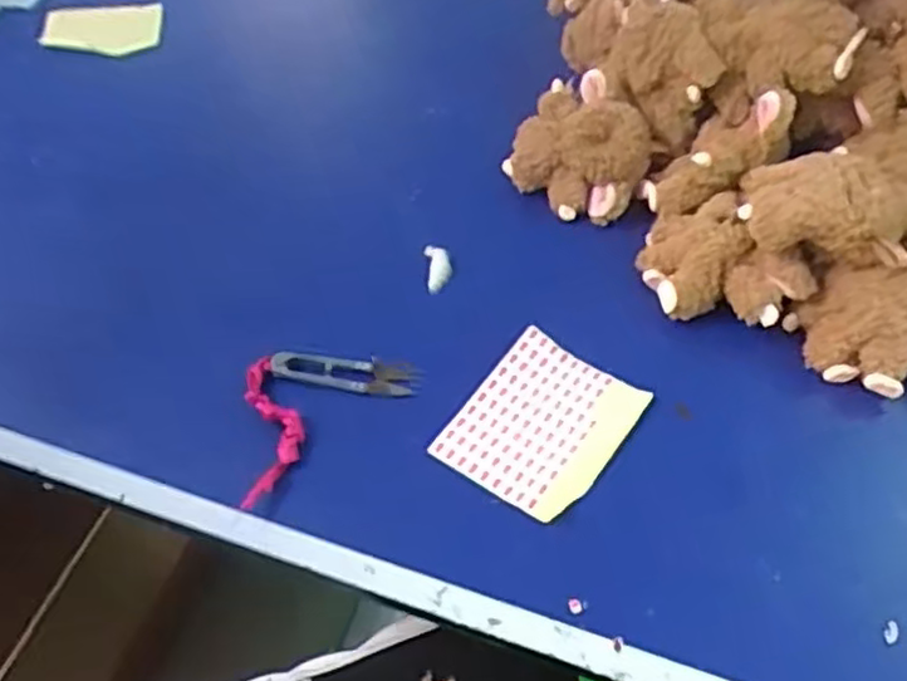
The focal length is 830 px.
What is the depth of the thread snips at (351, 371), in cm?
58.3
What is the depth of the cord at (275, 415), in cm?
55.1
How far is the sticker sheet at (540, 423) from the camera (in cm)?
55.3
